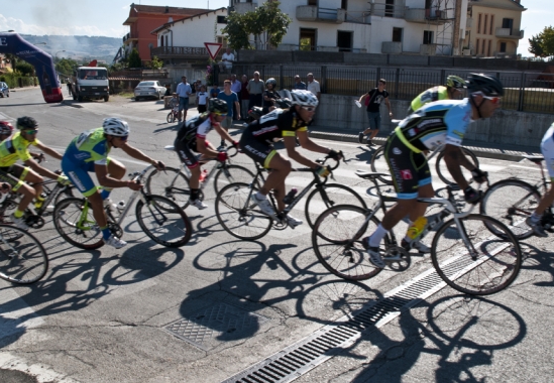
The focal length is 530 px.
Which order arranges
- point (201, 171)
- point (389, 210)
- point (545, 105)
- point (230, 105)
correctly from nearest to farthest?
point (389, 210) → point (201, 171) → point (545, 105) → point (230, 105)

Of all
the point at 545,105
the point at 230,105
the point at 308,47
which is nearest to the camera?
the point at 545,105

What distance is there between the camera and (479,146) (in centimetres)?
1437

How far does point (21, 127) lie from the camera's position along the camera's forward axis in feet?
23.3

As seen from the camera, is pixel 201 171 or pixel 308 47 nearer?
pixel 201 171

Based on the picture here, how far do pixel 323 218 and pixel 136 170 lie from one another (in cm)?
717

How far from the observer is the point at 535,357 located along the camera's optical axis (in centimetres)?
400

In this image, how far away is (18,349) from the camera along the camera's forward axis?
4555 mm

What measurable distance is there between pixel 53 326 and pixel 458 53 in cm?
4703

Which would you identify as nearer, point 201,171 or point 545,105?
point 201,171

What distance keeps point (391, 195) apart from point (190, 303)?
235 cm

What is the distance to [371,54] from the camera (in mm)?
32458

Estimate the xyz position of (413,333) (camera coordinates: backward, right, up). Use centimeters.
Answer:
(-449, 117, -122)

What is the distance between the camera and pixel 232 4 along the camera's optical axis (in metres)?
43.7

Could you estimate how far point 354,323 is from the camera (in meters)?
4.77

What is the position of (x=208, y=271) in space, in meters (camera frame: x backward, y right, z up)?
(-6.17, -0.79, -0.93)

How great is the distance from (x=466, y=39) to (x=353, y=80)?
36.6 m

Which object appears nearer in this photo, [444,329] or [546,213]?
[444,329]

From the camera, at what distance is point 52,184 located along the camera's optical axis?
335 inches

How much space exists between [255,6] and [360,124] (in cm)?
2386

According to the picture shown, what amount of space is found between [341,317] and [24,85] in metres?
76.0

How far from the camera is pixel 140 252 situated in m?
6.87

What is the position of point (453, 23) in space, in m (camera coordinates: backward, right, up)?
(-44.56, 15.20, 14.47)
